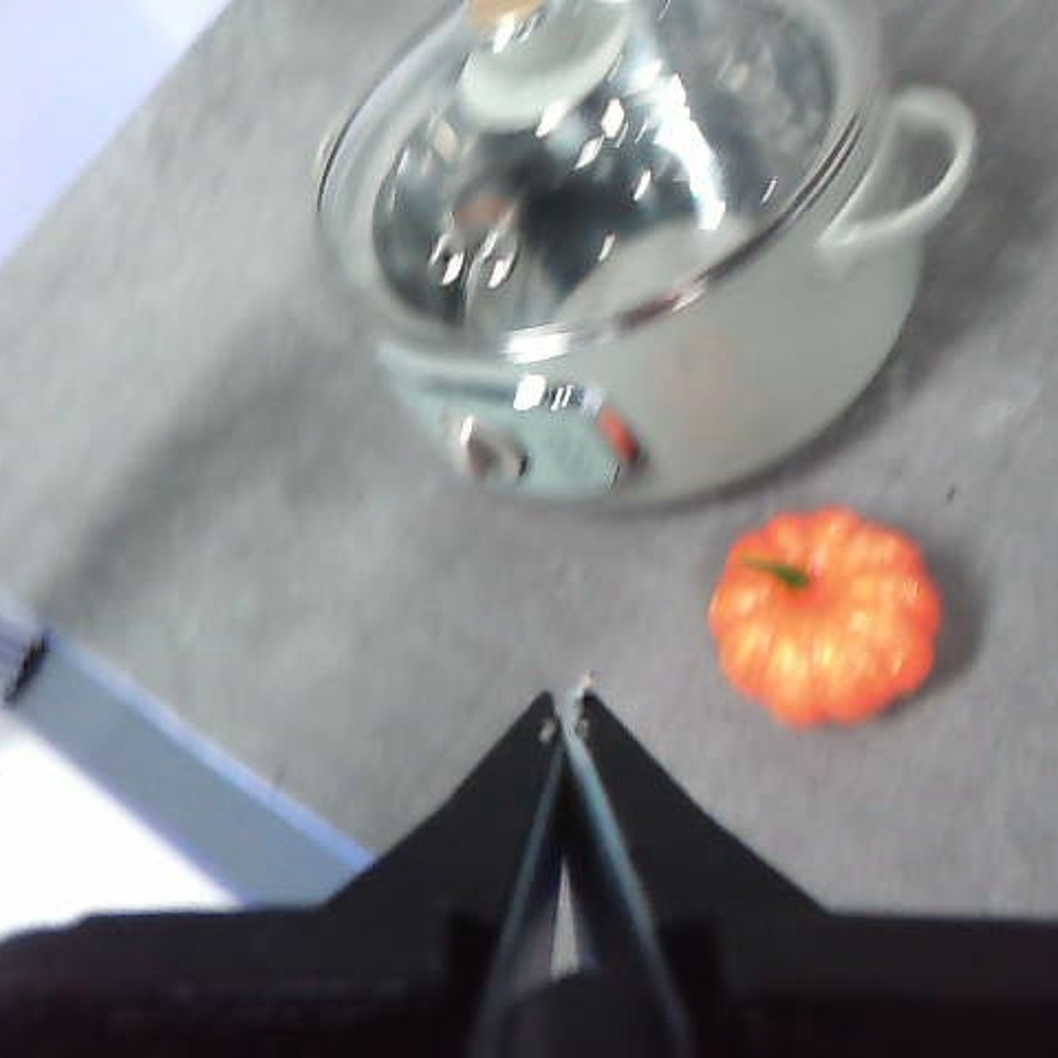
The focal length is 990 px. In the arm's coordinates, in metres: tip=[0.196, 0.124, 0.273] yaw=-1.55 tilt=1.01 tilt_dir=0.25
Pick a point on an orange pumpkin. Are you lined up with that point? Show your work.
Orange pumpkin: at (825, 607)
Where the gripper would land, going straight down: (814, 1014)
Error right in the image ≈ 0.027 m
Error up in the image ≈ 0.122 m
Image right, in the arm's axes = (cos(yaw), sin(yaw)) = (cos(-1.55), sin(-1.55)) = (0.021, -1.000)
Image up, in the arm's axes = (-sin(yaw), cos(yaw)) = (1.000, 0.021)
Move = error right × image right + error up × image up = 0.027 × (0.021, -1.000) + 0.122 × (1.000, 0.021) = (0.123, -0.024) m
Target = tip + move = (0.196, 0.124) + (0.123, -0.024) = (0.319, 0.100) m
Distance to move = √(0.123² + (-0.024)²) = 0.125 m
Lined up (within 0.02 m)? 0.125 ≥ 0.02, so no
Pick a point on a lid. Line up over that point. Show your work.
Lid: at (556, 166)
Where the gripper would land, going straight down: (814, 1014)
Error right in the image ≈ -0.072 m
Error up in the image ≈ 0.386 m
Image right, in the arm's axes = (cos(yaw), sin(yaw)) = (cos(-1.55), sin(-1.55)) = (0.021, -1.000)
Image up, in the arm's axes = (-sin(yaw), cos(yaw)) = (1.000, 0.021)
Move = error right × image right + error up × image up = -0.072 × (0.021, -1.000) + 0.386 × (1.000, 0.021) = (0.384, 0.080) m
Target = tip + move = (0.196, 0.124) + (0.384, 0.080) = (0.580, 0.204) m
Distance to move = √(0.384² + 0.080²) = 0.392 m
Lined up to begin with (within 0.02 m)? 0.392 ≥ 0.02, so no
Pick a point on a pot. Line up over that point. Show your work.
Pot: at (624, 225)
Where the gripper would land, going straight down: (814, 1014)
Error right in the image ≈ -0.048 m
Error up in the image ≈ 0.383 m
Image right, in the arm's axes = (cos(yaw), sin(yaw)) = (cos(-1.55), sin(-1.55)) = (0.021, -1.000)
Image up, in the arm's axes = (-sin(yaw), cos(yaw)) = (1.000, 0.021)
Move = error right × image right + error up × image up = -0.048 × (0.021, -1.000) + 0.383 × (1.000, 0.021) = (0.382, 0.056) m
Target = tip + move = (0.196, 0.124) + (0.382, 0.056) = (0.578, 0.180) m
Distance to move = √(0.382² + 0.056²) = 0.386 m
Lined up to begin with (within 0.02 m)? 0.386 ≥ 0.02, so no
